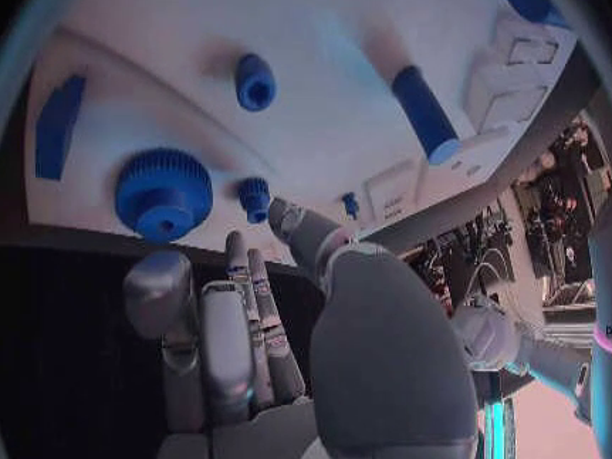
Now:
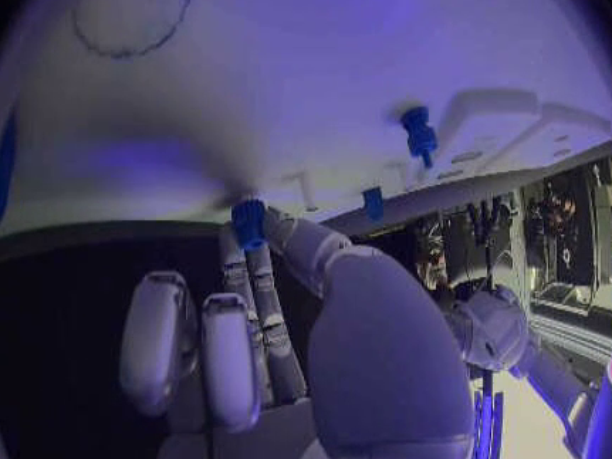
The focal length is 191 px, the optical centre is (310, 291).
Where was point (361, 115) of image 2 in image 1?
[321, 203]
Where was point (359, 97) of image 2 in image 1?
[317, 198]
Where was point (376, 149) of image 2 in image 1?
[336, 213]
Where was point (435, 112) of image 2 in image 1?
[357, 191]
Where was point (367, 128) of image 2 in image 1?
[326, 207]
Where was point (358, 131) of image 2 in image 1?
[322, 209]
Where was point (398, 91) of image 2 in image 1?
[332, 191]
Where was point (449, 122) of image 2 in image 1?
[367, 192]
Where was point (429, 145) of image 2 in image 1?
[354, 208]
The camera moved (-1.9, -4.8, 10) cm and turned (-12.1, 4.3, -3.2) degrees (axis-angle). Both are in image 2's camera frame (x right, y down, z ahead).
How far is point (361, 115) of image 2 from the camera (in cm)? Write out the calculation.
In image 1: (321, 203)
Lens distortion: too large to triangulate
Depth ≈ 6.7 cm
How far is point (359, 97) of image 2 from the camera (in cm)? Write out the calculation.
In image 1: (317, 198)
Lens distortion: too large to triangulate
Depth ≈ 5.6 cm
